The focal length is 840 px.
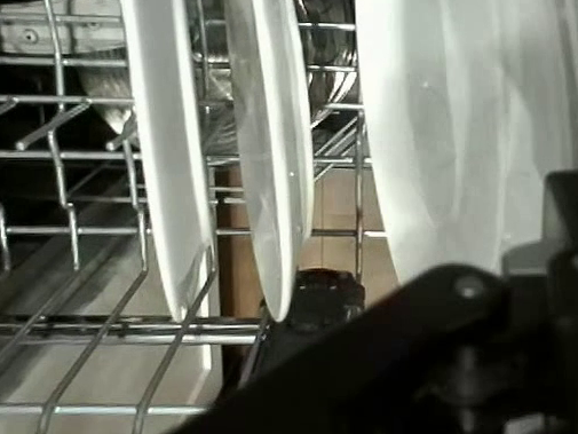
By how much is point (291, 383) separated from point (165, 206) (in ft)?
0.71

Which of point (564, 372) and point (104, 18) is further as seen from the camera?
point (104, 18)

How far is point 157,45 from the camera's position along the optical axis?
311 mm

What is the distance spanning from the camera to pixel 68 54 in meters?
0.52

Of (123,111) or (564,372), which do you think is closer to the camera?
(564,372)

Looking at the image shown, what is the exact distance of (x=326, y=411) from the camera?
9.8 cm

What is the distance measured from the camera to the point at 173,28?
1.070ft

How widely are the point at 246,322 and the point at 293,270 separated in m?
0.15

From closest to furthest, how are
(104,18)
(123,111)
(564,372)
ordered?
(564,372)
(104,18)
(123,111)

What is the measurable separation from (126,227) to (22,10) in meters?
0.14

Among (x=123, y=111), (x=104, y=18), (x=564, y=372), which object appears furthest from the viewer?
(x=123, y=111)

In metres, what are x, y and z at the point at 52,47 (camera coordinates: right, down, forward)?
(-0.135, -0.100, 0.520)

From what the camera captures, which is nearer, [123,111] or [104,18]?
[104,18]

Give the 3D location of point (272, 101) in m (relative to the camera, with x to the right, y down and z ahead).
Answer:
(-0.005, -0.040, 0.296)

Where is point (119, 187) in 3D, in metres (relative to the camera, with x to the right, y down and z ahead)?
(-0.105, -0.020, 0.568)

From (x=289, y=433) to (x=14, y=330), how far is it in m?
0.44

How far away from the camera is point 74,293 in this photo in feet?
1.77

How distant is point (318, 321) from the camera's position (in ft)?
1.48

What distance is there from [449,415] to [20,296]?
1.461 feet

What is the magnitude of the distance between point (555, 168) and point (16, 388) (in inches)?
15.23

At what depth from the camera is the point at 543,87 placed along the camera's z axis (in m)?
0.17

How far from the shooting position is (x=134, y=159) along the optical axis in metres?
0.50

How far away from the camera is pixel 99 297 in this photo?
548mm
